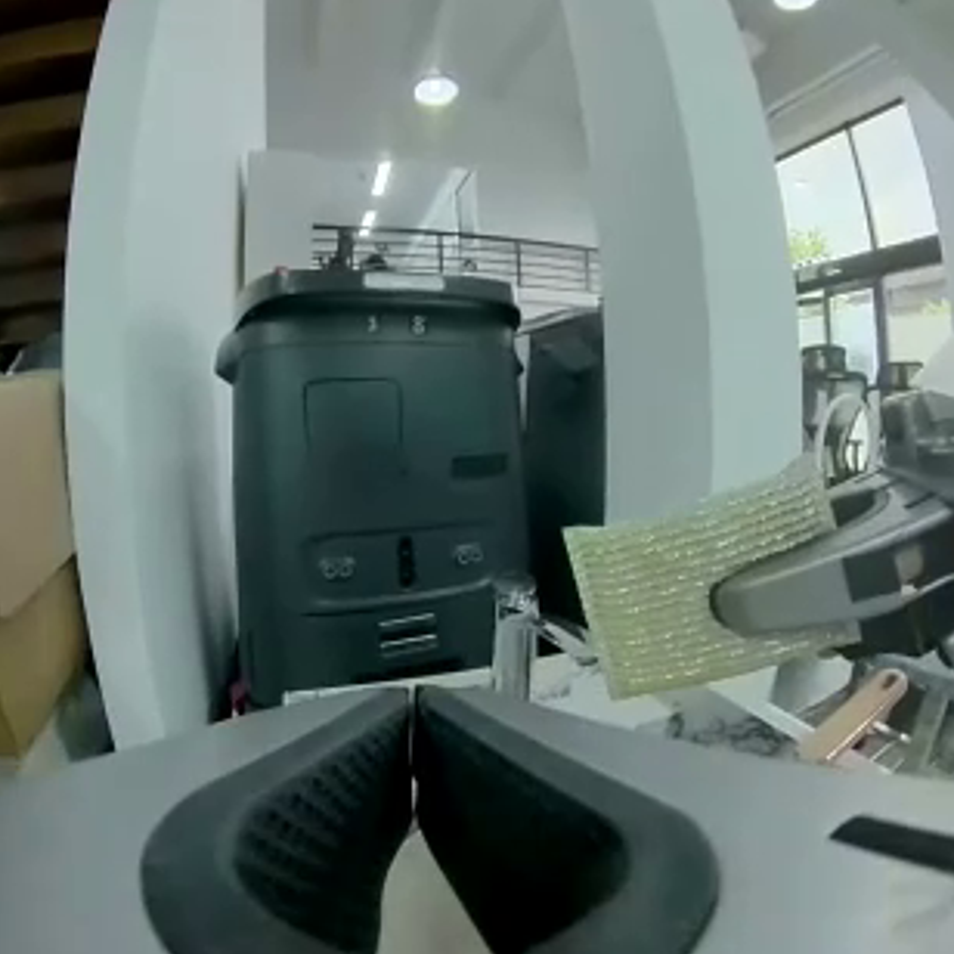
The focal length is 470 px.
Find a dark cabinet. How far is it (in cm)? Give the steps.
Position in the image: (376, 481)
Opposite edges: (232, 490), (523, 477)
Apparent size = √((523 − 232)² + (490 − 477)²) = 291 px
Real size ≈ 54.1 cm
Depth = focal length × real size / apparent size = 470 × 54.1 / 291 = 87.4 cm
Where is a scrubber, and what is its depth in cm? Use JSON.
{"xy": [698, 586], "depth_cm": 19.1}
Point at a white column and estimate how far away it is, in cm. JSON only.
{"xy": [171, 295], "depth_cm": 86.1}
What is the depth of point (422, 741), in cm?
9.8
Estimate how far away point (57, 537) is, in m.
0.569
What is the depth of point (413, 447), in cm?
81.2
